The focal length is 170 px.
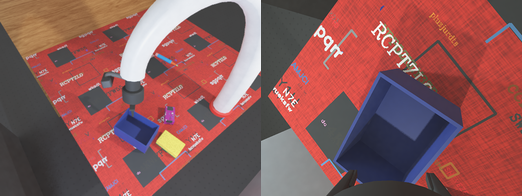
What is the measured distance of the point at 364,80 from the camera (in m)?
0.245

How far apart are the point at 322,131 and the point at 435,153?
0.686ft

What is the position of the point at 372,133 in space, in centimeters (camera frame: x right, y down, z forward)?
(-2.9, 5.5, 25.7)

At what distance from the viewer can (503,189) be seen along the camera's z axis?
212 mm

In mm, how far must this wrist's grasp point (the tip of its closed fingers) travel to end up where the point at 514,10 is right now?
197

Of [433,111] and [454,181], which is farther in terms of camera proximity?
[454,181]

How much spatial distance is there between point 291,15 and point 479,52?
1160mm

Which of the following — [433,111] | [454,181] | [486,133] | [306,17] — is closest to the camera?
[433,111]

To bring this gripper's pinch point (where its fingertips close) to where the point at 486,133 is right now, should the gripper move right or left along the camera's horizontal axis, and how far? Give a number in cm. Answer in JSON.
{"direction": "right", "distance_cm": 11.7}

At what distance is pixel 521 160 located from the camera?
0.649ft

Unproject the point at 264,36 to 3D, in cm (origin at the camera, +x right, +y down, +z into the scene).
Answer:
(-84.3, -41.1, 110.9)

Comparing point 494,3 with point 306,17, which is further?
point 306,17

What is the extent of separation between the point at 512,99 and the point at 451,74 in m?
0.071

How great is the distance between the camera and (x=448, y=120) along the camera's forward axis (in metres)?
0.153

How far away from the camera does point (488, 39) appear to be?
182 millimetres

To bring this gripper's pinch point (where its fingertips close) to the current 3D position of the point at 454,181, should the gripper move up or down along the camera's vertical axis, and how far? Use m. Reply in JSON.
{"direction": "down", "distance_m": 0.063}

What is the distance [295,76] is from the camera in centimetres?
28.9

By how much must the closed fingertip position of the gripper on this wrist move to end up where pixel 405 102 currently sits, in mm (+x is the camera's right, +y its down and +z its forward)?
(19, -47, 112)

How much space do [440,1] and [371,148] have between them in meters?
0.221

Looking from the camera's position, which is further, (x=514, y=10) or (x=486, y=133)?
(x=486, y=133)

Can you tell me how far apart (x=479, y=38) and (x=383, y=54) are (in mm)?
117

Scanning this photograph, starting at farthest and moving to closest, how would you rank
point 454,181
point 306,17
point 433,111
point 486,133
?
point 306,17 → point 454,181 → point 486,133 → point 433,111

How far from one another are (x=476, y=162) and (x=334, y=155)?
0.748 ft

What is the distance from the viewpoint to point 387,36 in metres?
0.220

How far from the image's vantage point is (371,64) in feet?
0.773

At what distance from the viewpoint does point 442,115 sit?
154mm

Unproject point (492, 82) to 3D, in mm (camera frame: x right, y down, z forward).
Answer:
(116, -18, 190)
